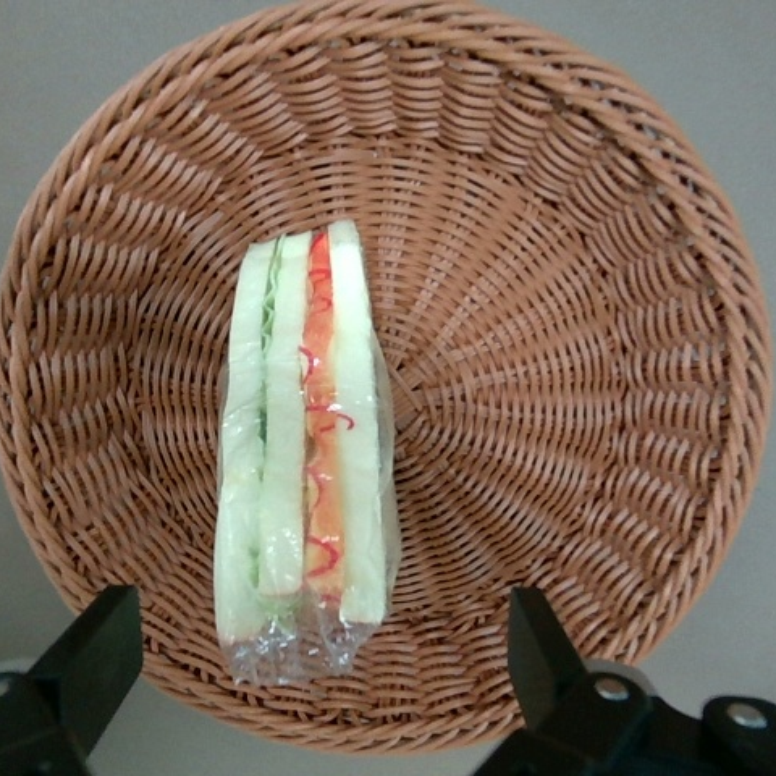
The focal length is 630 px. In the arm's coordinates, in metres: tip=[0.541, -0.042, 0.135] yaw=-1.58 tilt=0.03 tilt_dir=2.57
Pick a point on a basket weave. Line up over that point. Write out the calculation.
Basket weave: at (571, 319)
Spot straight below the gripper: (333, 576)
Gap right in the picture ≈ 0.094 m
Gap up in the picture ≈ 0.064 m
Picture right, in the arm's axes = (cos(yaw), sin(yaw)) = (cos(-1.58), sin(-1.58)) = (-0.009, -1.000)
Picture up, in the arm's axes = (-sin(yaw), cos(yaw)) = (1.000, -0.009)
Move = gap right · picture right + gap up · picture up = 0.094 · (-0.009, -1.000) + 0.064 · (1.000, -0.009) = (0.063, -0.095) m
New position = tip + move = (0.541, -0.042) + (0.063, -0.095) = (0.604, -0.137) m
Distance to move = √(0.063² + (-0.095)²) = 0.114 m
Lined up before the move (within 0.02 m)? 0.114 ≥ 0.02, so no
